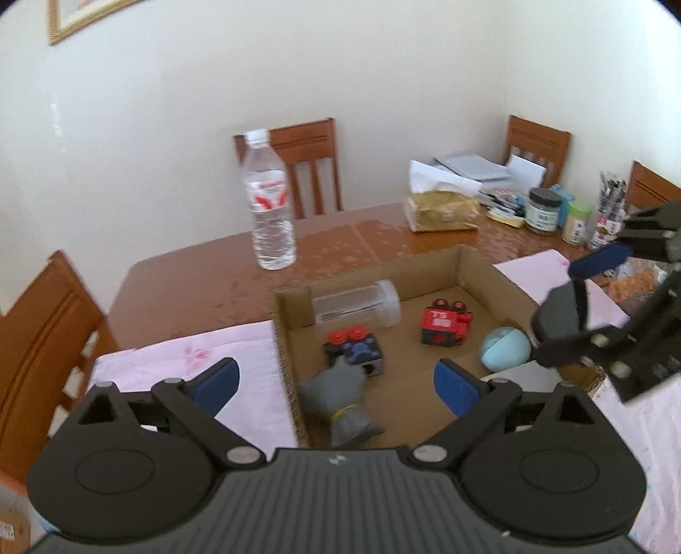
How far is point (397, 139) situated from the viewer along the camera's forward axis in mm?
1234

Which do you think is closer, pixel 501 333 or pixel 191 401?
pixel 191 401

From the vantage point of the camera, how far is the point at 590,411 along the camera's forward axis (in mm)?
64

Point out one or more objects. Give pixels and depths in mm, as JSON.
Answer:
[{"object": "cardboard box", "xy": [477, 273], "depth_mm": 361}]

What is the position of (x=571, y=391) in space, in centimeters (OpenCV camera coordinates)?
(7.3, 3.3, 7.5)

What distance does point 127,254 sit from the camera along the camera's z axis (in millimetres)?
1151

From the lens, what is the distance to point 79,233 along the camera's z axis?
1022mm

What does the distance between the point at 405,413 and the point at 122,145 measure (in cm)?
127.2

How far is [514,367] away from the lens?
0.775ft

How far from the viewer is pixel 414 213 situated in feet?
1.762

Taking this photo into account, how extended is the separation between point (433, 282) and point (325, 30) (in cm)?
109.6

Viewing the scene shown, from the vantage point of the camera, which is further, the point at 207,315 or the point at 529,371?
the point at 207,315

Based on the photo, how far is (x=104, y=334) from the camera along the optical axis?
40.6 centimetres

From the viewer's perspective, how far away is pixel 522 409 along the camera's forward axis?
0.265 ft

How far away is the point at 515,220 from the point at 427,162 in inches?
35.15

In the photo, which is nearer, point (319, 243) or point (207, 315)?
point (207, 315)

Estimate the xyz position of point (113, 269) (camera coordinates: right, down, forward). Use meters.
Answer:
(-0.997, -0.078, 1.162)

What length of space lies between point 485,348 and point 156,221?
125.9 centimetres
